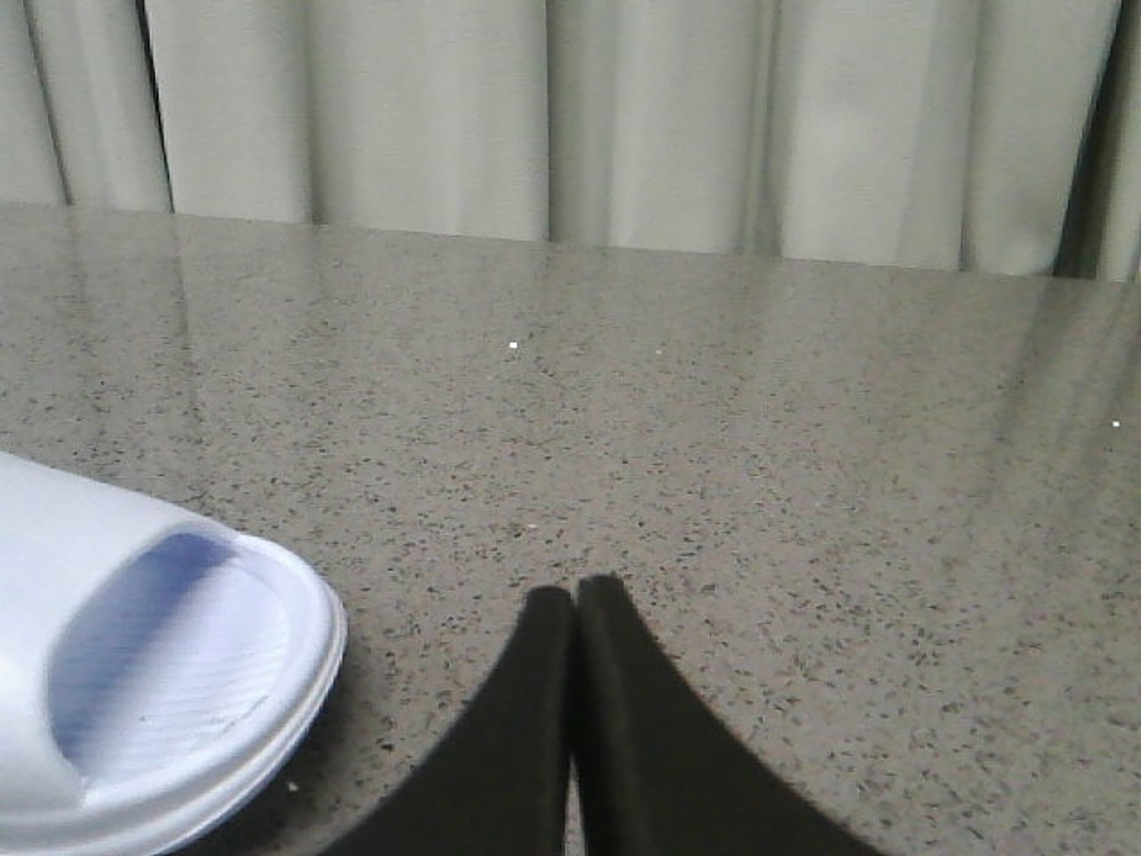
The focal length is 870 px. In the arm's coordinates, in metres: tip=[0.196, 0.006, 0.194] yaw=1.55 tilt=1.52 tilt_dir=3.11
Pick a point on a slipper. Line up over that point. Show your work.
Slipper: pixel (145, 678)
Where the gripper would land: below the image
Error right in the image ≈ -0.090 m
Error up in the image ≈ 0.057 m
Image right, in the arm's axes = (cos(yaw), sin(yaw)) = (cos(1.55), sin(1.55)) = (0.021, 1.000)
Image up, in the arm's axes = (-sin(yaw), cos(yaw)) = (-1.000, 0.021)
Move = error right × image right + error up × image up = -0.090 × (0.021, 1.000) + 0.057 × (-1.000, 0.021) = (-0.059, -0.089) m
Target = tip + move = (0.196, 0.006) + (-0.059, -0.089) = (0.137, -0.083) m
Distance to move = √((-0.059)² + (-0.089)²) = 0.107 m
Lined up to begin with (within 0.02 m)? 0.107 ≥ 0.02, so no
